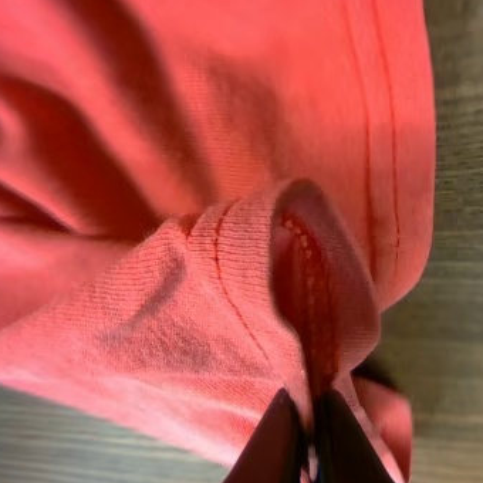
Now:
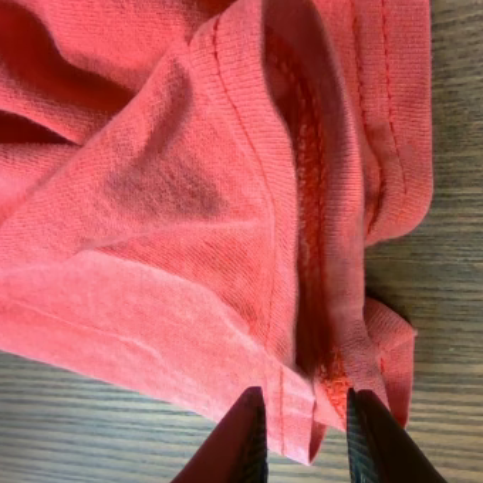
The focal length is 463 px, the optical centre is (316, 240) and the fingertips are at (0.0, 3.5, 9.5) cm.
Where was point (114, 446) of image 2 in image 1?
[126, 482]
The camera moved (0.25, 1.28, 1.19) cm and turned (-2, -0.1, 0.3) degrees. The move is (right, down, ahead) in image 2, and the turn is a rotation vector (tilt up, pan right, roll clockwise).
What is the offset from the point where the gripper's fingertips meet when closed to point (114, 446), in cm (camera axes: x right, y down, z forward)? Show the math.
Match in image 1: (126, 482)
Lens distortion: small
Without the rotation = (126, 482) rotated by (2, 0.1, -0.3) degrees = (131, 463)
Shift in x = 131 - 114 = 17 px
Pixels from centre = 131 - 316 = -185 px
Depth = (focal length * move right - pixels from centre * move ahead) / shift = (463 * 0.25 - (-185) * 1.19) / 17 = (115.75 - (-220.15)) / 17 = 335.9 / 17 = 19.8 cm
Right of the camera ~ -8.8 cm
Down from the camera ~ 8.9 cm
From the fingertips = (right, down, depth) - fingertips = (-8.8, 8.9, 19.8) - (0.0, 3.5, 9.5) = (-8.8, 5.4, 10.3) cm
Between the fingers? no
